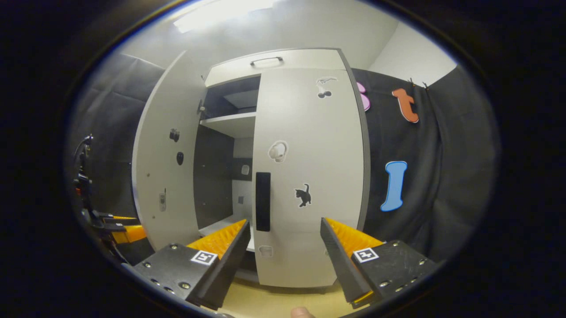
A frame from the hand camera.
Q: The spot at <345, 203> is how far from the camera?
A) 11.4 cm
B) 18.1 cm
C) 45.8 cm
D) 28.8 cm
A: D
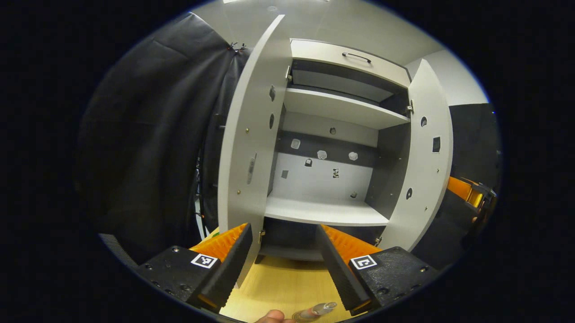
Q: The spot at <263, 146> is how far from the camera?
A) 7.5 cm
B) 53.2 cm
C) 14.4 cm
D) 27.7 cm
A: D
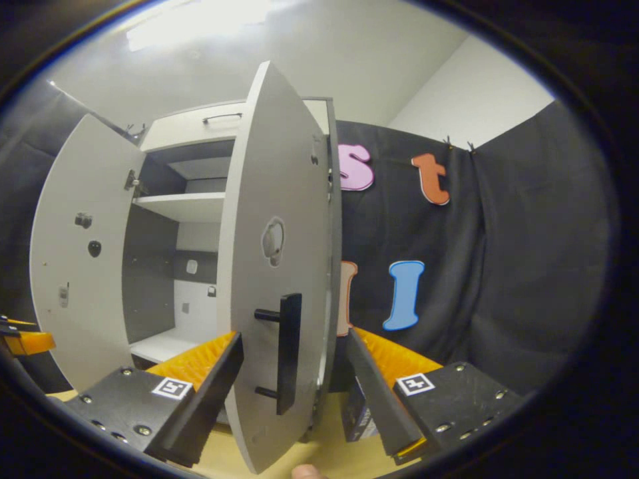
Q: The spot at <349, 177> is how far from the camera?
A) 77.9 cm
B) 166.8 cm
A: A
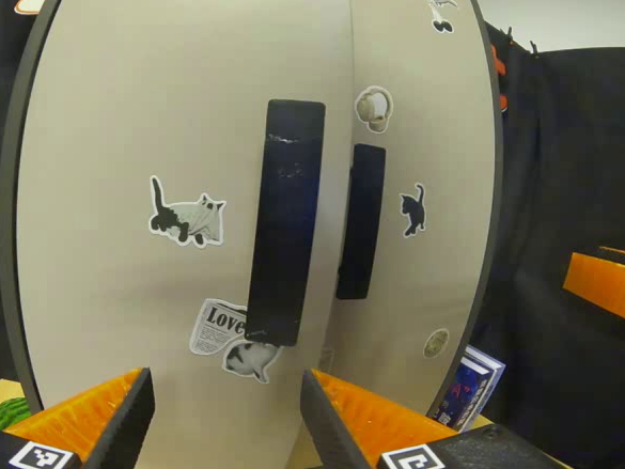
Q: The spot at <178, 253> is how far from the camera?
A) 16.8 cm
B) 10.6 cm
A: A
